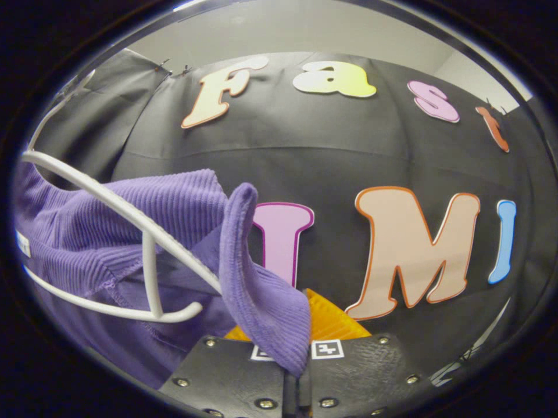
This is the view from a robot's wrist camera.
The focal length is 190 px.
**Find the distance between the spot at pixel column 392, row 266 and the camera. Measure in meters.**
0.275 m

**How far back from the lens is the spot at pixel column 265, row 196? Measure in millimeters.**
359 mm

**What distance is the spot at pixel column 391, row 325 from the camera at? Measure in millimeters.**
268 mm

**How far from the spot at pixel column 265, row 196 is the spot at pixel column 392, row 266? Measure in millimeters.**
284 mm

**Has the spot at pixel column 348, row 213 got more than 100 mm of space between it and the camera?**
Yep

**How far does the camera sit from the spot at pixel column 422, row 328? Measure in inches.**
9.7 in

